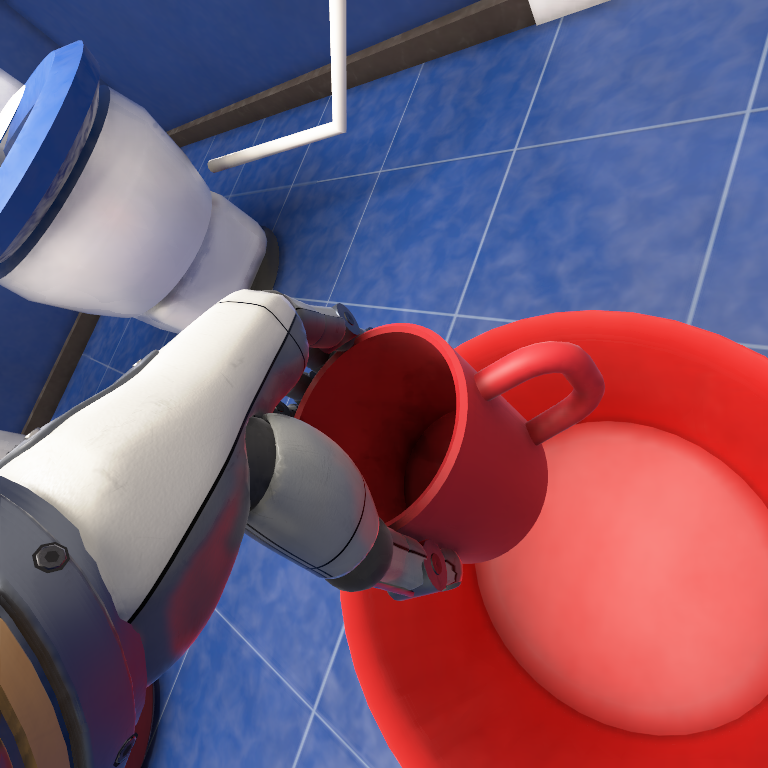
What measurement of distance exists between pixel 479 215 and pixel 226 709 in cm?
94.7

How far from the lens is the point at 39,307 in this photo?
158.8 centimetres

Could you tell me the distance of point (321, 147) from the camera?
1155 mm

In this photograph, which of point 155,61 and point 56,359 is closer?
point 155,61

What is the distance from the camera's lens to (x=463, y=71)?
0.92 m

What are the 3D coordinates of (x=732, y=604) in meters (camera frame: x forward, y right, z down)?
(0.421, 0.335, 0.212)

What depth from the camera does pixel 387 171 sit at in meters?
0.96

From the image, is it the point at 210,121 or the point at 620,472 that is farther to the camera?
the point at 210,121

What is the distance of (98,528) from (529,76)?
39.20 inches

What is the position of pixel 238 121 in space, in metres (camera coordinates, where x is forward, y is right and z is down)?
(1.491, -0.495, -0.893)

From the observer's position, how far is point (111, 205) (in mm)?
703

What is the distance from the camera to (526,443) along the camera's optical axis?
0.18 meters

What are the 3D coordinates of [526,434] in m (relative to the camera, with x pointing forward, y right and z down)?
(0.186, 0.060, 0.021)

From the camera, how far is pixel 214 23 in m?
1.16

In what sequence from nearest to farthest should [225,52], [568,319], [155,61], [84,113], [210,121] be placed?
[568,319]
[84,113]
[225,52]
[155,61]
[210,121]

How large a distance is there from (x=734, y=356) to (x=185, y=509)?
1.093ft

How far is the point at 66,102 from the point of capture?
2.007 ft

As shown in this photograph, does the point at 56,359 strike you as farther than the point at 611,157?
Yes

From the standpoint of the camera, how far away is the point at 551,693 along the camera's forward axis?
0.47 metres

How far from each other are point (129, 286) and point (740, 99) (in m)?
0.99

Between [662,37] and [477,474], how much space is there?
86.6cm

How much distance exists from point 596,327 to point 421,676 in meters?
0.33

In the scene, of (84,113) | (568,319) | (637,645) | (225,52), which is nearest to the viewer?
(568,319)
